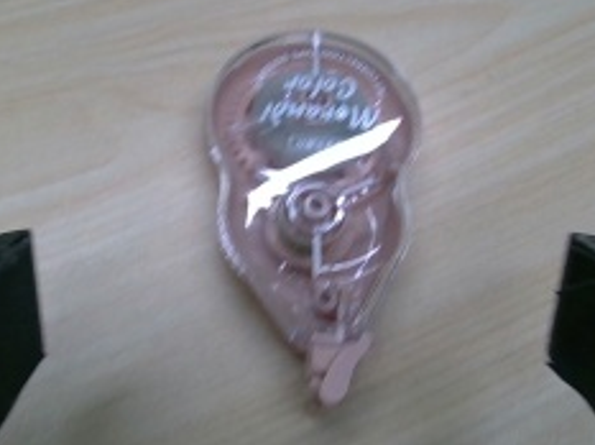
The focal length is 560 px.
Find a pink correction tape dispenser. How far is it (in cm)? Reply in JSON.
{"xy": [315, 111], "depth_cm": 13.1}
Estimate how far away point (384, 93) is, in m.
0.135
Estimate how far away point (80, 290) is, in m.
0.123
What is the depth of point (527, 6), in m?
0.173
